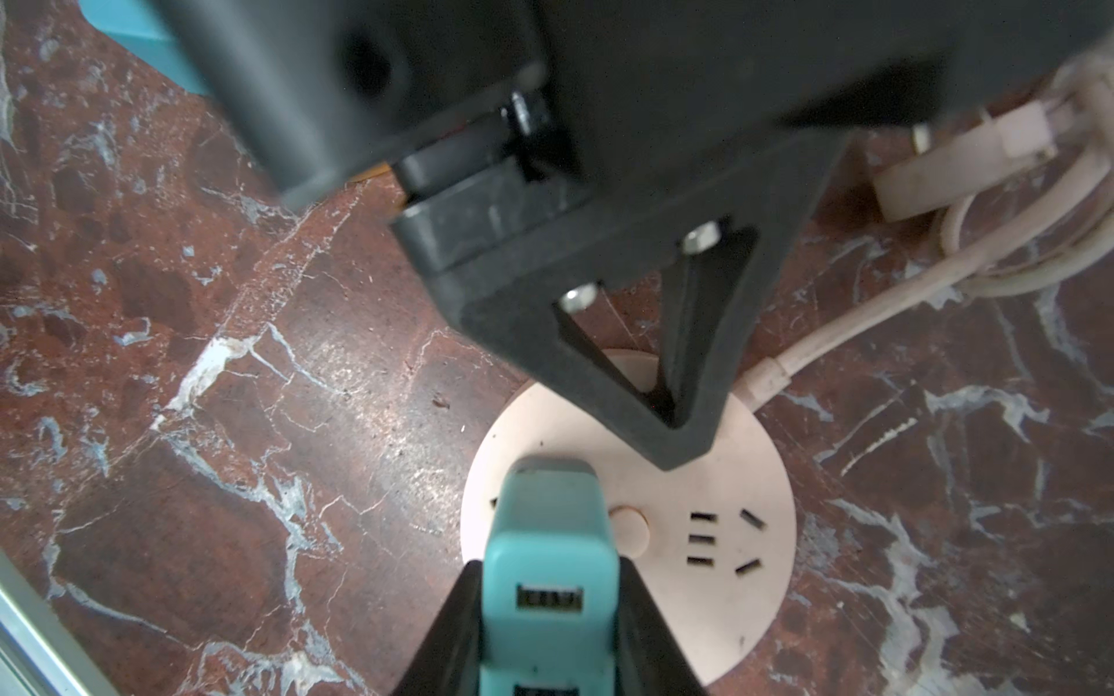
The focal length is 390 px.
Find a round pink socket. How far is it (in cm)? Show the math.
Position in the image: (723, 542)
Opposite edges: (494, 423), (791, 576)
Apparent size = √((791 - 494)² + (576 - 423)²) = 334 px
True size ≈ 9.8 cm
Distance from the camera = focal length · true size / apparent size = 390 · 9.8 / 334 = 11.4 cm
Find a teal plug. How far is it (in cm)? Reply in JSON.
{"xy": [546, 518], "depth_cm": 8.1}
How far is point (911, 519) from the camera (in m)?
0.142
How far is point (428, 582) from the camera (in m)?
0.152
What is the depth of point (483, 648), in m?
0.074
